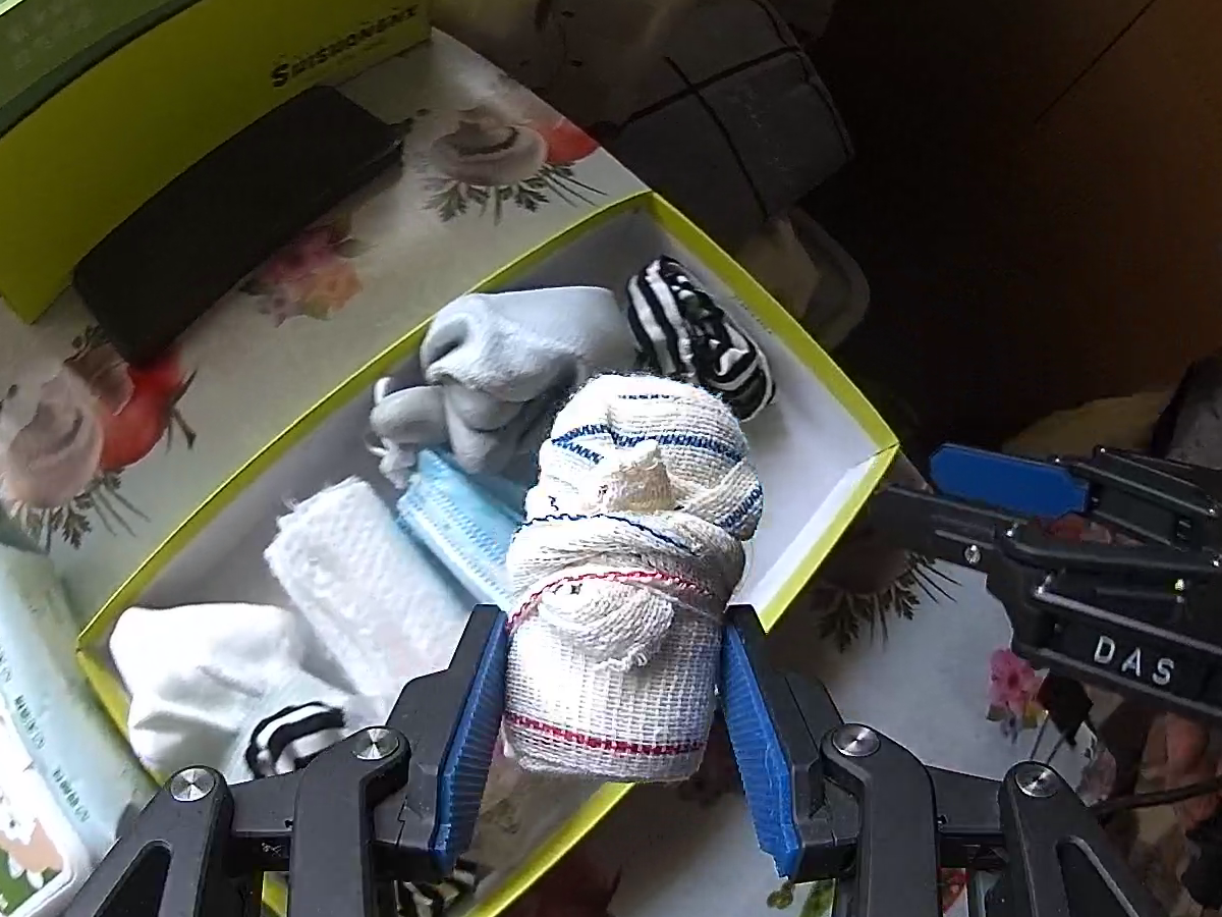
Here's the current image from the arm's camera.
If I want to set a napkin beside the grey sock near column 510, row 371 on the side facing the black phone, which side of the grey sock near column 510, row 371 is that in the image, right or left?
Left.
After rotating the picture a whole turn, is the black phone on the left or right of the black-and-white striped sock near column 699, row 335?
Left.
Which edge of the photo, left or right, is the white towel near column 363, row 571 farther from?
Right.
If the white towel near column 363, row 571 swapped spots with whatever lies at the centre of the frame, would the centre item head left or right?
Left.
